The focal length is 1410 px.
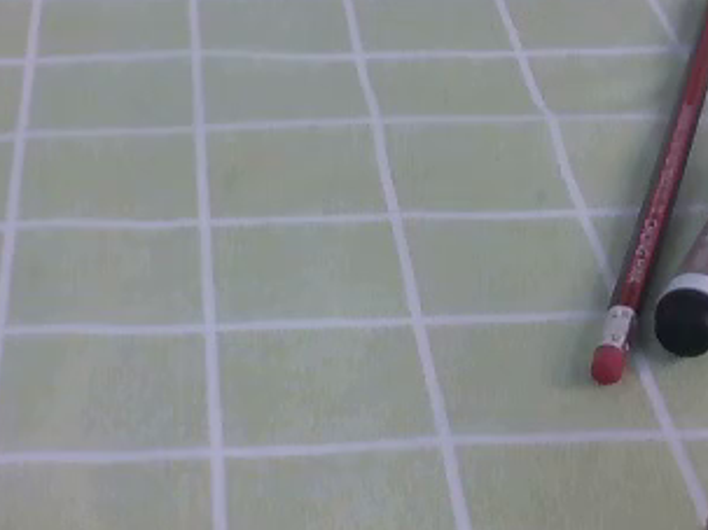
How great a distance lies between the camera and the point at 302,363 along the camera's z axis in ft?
1.031

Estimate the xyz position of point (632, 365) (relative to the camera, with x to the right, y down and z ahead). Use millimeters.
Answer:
(62, 23, 320)

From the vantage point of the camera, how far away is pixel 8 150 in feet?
1.227

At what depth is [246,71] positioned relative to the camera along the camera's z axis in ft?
1.341

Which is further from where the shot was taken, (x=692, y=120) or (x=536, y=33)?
(x=536, y=33)

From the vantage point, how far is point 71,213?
35.3cm

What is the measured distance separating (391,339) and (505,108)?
104 mm

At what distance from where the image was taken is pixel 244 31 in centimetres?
42.7

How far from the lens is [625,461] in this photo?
29.6cm

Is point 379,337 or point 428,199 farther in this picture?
point 428,199

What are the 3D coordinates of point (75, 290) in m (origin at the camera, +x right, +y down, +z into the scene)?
(-0.065, 0.006, 0.330)

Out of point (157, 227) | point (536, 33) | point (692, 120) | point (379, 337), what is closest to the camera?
point (379, 337)

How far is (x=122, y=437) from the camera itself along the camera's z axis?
29.4 cm

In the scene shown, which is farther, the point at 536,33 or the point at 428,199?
the point at 536,33

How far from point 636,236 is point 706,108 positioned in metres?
0.076

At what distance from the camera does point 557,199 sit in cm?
36.7

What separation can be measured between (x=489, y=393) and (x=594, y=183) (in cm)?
8.7

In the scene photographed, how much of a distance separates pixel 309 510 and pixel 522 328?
75mm

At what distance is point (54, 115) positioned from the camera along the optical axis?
38.8 centimetres

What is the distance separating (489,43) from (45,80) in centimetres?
13.1

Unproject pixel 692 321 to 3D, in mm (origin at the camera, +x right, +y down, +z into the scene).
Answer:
(74, 12, 316)

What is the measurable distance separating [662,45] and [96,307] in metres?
0.198

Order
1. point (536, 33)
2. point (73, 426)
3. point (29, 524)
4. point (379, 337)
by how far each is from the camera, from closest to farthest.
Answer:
point (29, 524), point (73, 426), point (379, 337), point (536, 33)
